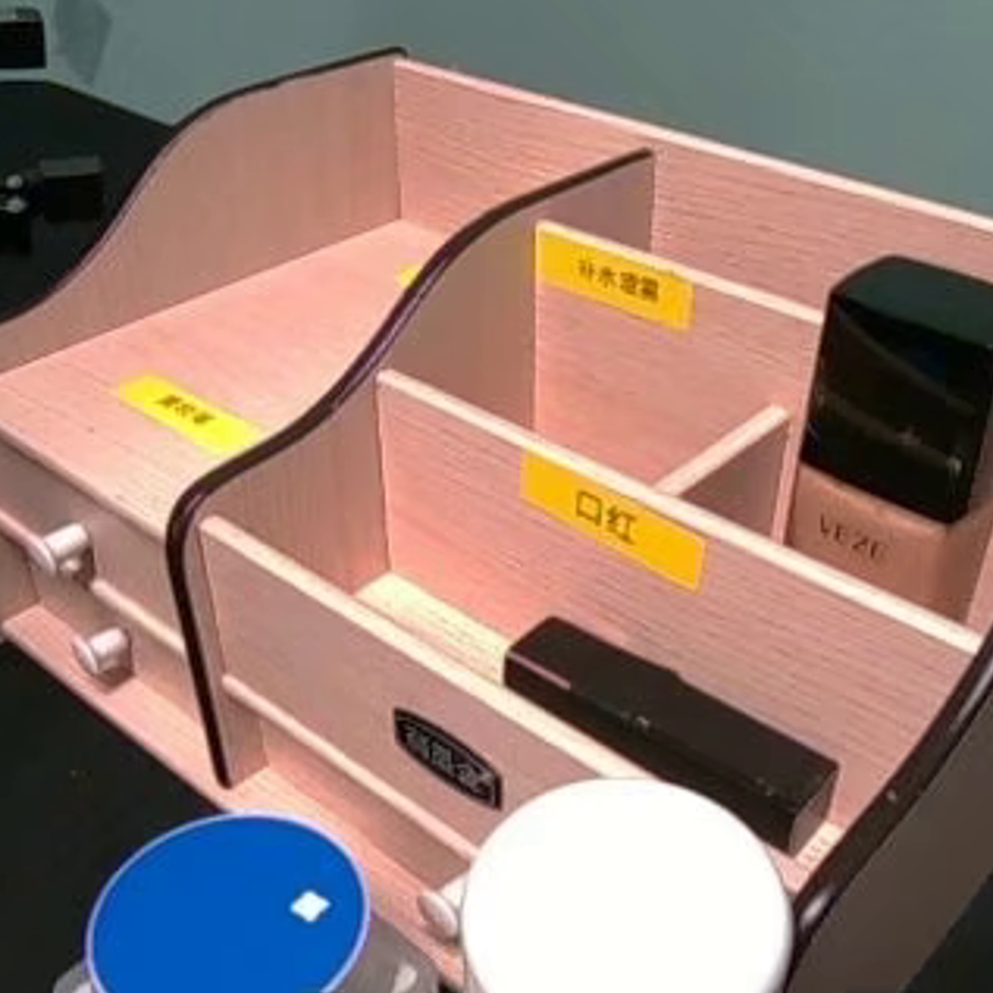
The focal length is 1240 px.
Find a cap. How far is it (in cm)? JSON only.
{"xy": [624, 909], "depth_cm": 13.2}
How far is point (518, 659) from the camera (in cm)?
28.2
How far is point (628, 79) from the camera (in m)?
0.538
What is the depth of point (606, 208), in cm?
34.3
